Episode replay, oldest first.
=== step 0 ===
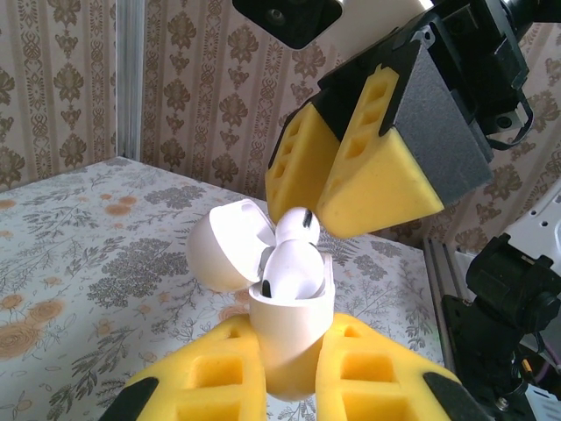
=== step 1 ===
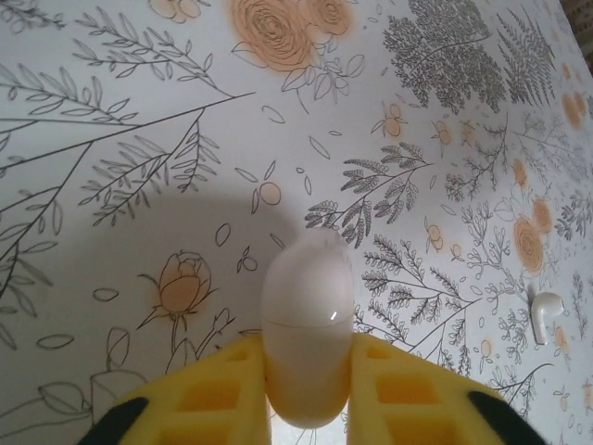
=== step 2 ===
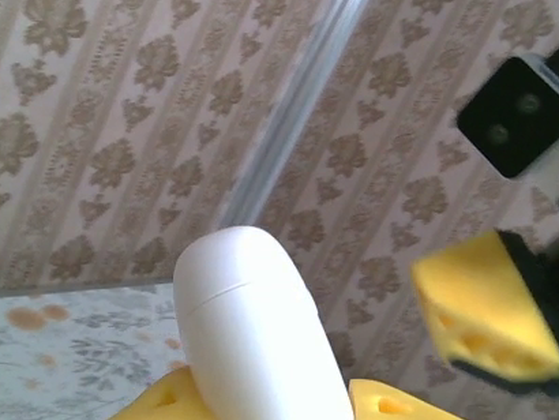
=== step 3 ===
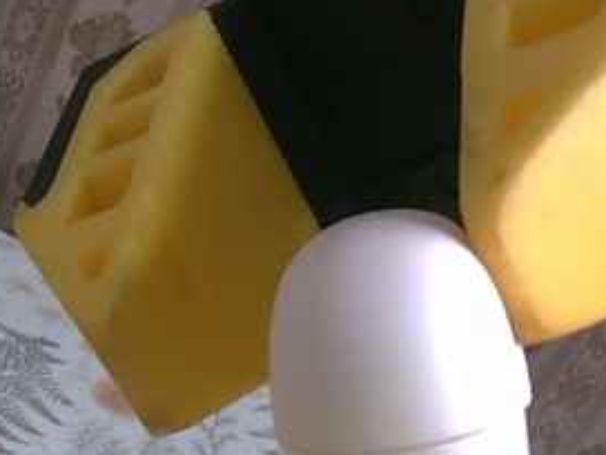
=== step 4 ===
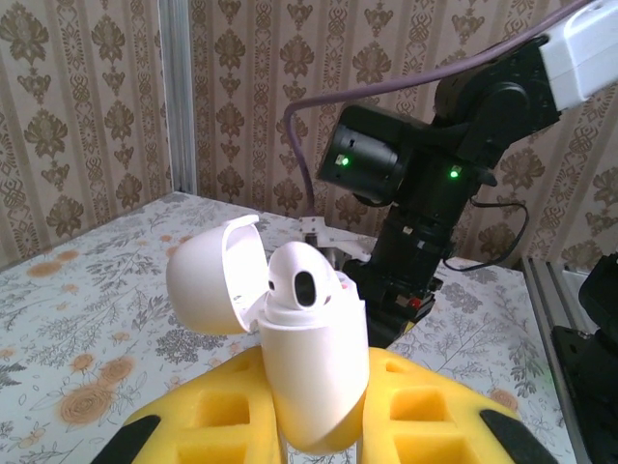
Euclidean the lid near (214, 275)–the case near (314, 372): 0.024m
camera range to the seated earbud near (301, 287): 0.067m
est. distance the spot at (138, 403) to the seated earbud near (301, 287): 0.358m
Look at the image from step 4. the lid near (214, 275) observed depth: 0.067m
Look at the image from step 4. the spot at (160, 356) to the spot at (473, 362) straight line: 0.353m
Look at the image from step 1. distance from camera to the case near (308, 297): 0.074m
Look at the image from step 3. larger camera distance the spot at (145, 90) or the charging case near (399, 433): the spot at (145, 90)
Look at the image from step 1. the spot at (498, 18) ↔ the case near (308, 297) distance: 0.356m
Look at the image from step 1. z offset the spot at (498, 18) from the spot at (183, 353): 0.208m
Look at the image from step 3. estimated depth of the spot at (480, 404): 0.065m
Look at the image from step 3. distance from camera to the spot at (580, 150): 0.074m
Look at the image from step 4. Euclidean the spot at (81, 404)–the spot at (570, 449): 0.453m
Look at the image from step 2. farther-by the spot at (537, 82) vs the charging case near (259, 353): 0.147m
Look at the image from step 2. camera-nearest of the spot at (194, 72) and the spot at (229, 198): the spot at (194, 72)
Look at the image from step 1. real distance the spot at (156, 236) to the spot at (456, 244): 0.159m
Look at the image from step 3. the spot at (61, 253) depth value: 0.107m
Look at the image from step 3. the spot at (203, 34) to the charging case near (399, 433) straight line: 0.082m
